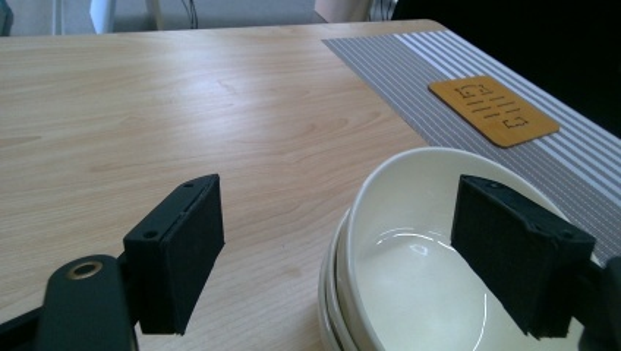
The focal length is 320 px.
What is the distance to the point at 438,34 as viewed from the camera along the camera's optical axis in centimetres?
60.5

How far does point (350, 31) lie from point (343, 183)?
1.170 feet

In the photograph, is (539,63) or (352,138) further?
(539,63)

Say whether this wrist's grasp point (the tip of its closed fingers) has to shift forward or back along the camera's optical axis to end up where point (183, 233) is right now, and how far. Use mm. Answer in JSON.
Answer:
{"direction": "back", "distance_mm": 43}

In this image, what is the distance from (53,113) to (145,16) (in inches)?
59.10

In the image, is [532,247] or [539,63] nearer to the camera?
[532,247]

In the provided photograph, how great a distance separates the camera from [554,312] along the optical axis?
6.8cm

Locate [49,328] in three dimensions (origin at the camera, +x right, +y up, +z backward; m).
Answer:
(-0.040, -0.023, -0.048)

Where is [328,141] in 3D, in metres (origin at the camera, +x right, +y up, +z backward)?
(0.019, 0.037, -0.339)

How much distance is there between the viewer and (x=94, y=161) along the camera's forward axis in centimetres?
26.8

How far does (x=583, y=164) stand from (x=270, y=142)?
387 millimetres

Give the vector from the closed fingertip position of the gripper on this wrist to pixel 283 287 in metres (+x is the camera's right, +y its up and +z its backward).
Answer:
(-0.029, -0.071, -0.110)

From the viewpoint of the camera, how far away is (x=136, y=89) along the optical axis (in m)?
0.342

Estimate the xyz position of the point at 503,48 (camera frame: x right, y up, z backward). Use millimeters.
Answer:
(728, 481, -1193)

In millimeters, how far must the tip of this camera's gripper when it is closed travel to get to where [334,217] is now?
162

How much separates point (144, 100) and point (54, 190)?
0.130 m

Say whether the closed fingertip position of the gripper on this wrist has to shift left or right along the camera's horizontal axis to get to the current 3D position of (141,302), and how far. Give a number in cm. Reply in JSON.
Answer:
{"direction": "left", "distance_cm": 4.5}

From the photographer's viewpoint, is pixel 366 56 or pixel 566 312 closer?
pixel 566 312

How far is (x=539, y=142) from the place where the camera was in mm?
409

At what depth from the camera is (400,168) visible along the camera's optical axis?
0.509 ft

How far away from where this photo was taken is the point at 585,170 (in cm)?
38.2

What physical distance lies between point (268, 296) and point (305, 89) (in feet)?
0.865

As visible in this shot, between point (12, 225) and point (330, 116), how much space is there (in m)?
0.294

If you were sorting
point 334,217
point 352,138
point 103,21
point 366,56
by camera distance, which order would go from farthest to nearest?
point 103,21 > point 366,56 > point 352,138 > point 334,217

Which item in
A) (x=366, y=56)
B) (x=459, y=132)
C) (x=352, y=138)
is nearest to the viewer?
(x=352, y=138)

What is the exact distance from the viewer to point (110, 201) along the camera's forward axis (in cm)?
24.6

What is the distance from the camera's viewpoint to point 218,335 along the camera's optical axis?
0.196m
